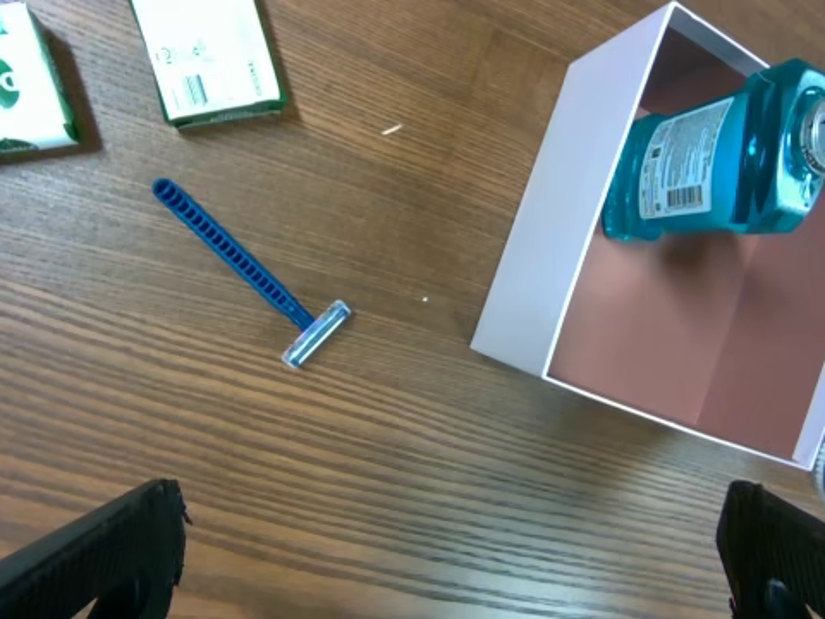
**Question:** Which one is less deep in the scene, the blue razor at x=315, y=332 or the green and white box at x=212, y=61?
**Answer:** The green and white box.

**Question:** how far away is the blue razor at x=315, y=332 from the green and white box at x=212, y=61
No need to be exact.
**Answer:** 14 cm.

